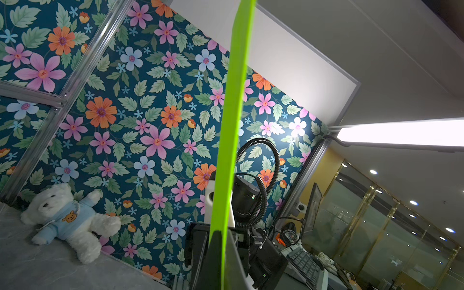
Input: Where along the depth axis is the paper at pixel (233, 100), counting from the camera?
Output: 6.6 centimetres
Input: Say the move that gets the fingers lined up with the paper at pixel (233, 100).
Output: right by 0.4 centimetres, then up by 7.3 centimetres
